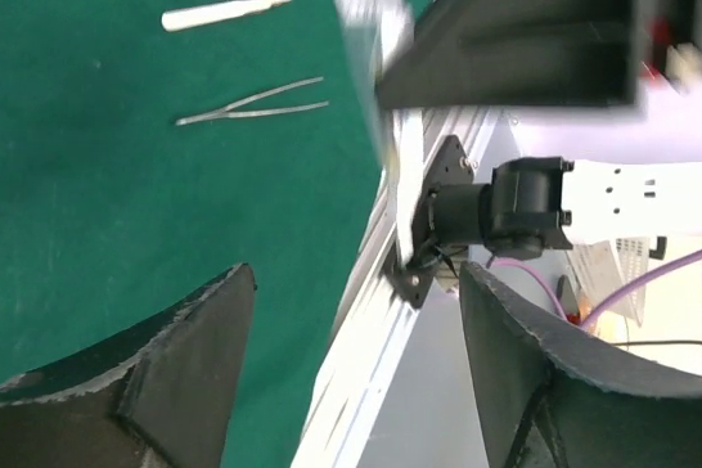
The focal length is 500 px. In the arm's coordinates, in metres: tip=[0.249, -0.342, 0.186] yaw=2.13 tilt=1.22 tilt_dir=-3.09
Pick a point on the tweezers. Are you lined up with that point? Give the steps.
Tweezers: pixel (224, 112)
Spot straight below the gripper: (88, 258)
Offset right in the picture: about 0.078 m
Offset up in the picture: about 0.093 m
Picture right, in the arm's axes = (cos(yaw), sin(yaw)) = (cos(2.13), sin(2.13)) = (-0.531, 0.848)
Picture up, in the arm's axes = (-sin(yaw), cos(yaw)) = (-0.848, -0.531)
Move = offset right * picture right + offset up * picture up = 0.078 * (-0.531, 0.848) + 0.093 * (-0.848, -0.531) = (-0.120, 0.017) m
Goal = tip + move = (0.249, -0.342) + (-0.120, 0.017) = (0.129, -0.325) m
Distance to move = sqrt((-0.120)^2 + 0.017^2) = 0.121 m
Lined up (within 0.02 m)? 0.121 >= 0.02, so no
